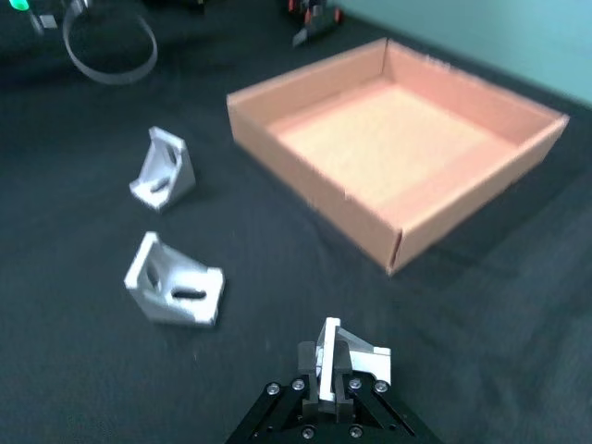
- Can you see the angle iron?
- yep
